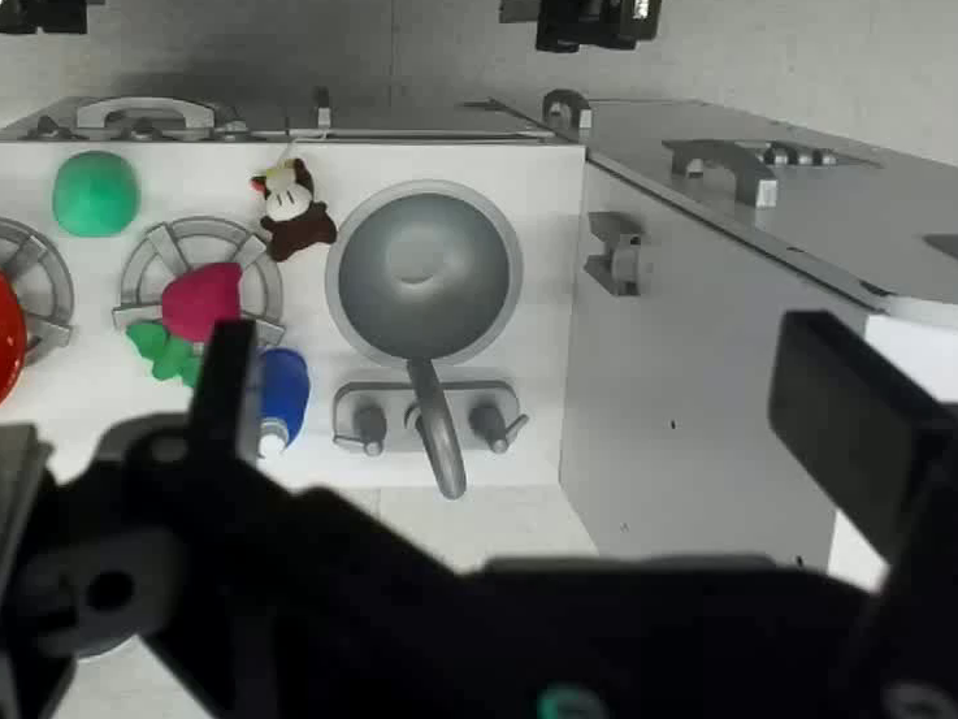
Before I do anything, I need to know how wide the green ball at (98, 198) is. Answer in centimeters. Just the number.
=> 6.2
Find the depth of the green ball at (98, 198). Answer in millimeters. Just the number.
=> 705
